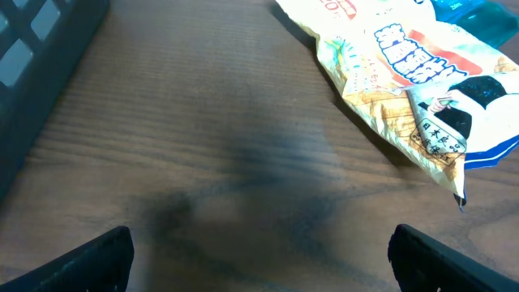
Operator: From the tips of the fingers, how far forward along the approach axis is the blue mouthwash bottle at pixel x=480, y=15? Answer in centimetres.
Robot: ~18.3 centimetres
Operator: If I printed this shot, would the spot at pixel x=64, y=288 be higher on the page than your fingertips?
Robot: no
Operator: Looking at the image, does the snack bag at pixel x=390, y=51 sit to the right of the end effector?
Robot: yes
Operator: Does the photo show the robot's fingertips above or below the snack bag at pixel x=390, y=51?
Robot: below
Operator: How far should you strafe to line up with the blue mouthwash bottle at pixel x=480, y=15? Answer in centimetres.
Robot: right 19.1 centimetres
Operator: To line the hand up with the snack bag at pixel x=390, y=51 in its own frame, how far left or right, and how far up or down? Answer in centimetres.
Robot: right 9.8 centimetres, up 5.0 centimetres
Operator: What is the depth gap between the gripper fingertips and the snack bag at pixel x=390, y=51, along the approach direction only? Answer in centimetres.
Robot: ~13.9 centimetres
